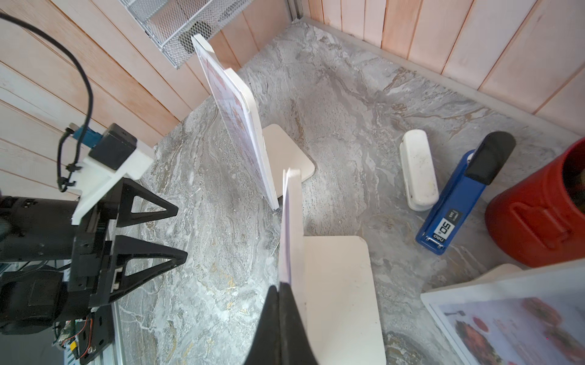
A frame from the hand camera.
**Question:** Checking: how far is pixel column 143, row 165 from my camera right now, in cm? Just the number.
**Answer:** 20.5

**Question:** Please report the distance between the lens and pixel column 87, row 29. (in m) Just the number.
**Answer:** 0.396

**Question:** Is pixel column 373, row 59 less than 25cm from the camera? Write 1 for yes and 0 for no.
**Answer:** 0

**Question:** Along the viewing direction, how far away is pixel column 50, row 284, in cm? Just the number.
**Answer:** 32.9

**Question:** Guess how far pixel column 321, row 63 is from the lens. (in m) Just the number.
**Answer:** 0.470

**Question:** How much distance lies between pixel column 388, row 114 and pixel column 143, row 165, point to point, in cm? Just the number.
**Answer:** 37.8

